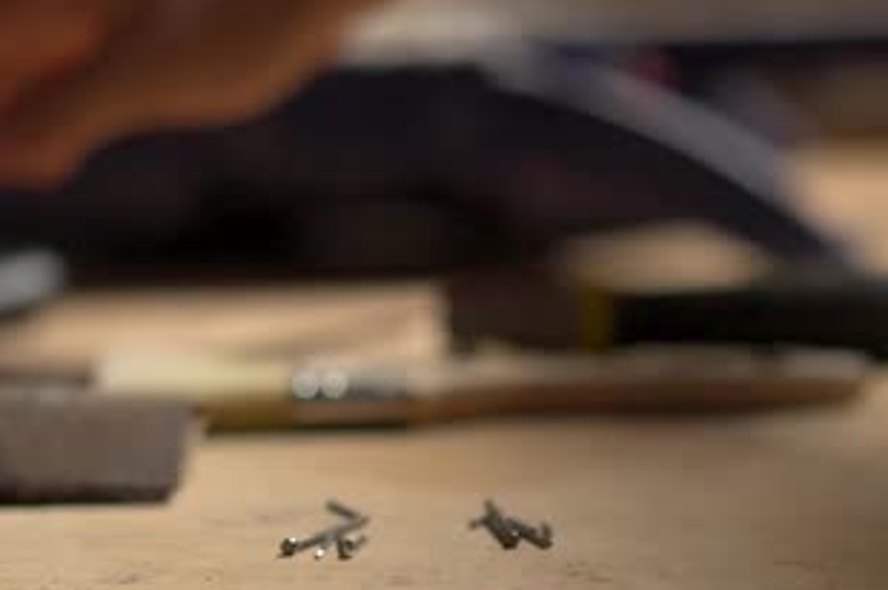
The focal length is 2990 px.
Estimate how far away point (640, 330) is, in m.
0.946
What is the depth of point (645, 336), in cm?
94.7
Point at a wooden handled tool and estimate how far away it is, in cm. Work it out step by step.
Location: (485, 385)
Opposite edges: (101, 390), (863, 379)
Size in pixels = sqrt((863 - 101)**2 + (390 - 379)**2) = 762 px
True size ~ 23.0 cm
Distance = focal length * true size / size in pixels = 2990 * 23.0 / 762 = 90.2 cm
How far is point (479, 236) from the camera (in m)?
1.173
